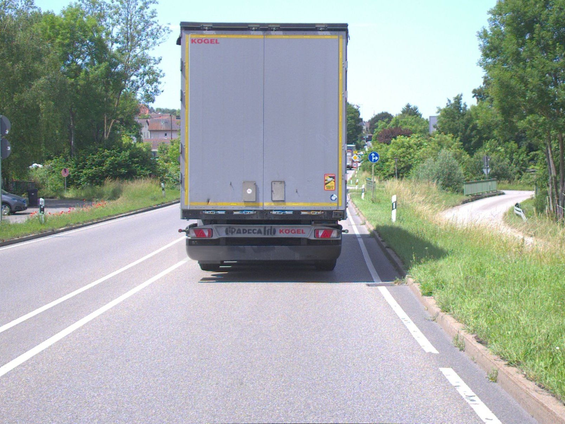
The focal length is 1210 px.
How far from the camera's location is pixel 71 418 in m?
7.96

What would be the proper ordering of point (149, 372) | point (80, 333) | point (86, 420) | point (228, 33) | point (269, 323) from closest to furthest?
point (86, 420) < point (149, 372) < point (80, 333) < point (269, 323) < point (228, 33)

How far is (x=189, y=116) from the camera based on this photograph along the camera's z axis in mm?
17727

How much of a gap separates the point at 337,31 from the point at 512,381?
968 centimetres

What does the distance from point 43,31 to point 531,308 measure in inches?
2707

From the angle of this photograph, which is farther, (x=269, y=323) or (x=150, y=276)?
(x=150, y=276)

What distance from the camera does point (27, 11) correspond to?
7772 cm

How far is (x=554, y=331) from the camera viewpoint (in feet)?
33.1

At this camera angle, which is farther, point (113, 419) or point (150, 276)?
point (150, 276)

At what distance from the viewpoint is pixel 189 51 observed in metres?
17.7

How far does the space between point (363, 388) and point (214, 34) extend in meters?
9.67

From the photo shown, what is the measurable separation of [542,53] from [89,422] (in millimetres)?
50100

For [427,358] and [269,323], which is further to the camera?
[269,323]

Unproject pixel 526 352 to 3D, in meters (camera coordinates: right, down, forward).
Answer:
(1.92, 1.10, 9.50)

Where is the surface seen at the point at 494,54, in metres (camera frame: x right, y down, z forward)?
(10.07, -7.42, 57.16)

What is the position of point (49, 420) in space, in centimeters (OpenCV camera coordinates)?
(-151, 135, 791)

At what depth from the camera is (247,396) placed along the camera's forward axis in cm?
882

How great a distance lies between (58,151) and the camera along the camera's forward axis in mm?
77457

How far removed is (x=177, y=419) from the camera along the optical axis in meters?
7.93

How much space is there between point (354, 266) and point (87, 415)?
46.9 feet

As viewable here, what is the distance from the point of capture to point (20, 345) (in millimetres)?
11400

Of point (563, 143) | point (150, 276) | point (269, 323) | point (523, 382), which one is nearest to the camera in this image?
point (523, 382)

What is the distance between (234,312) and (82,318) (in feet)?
6.00
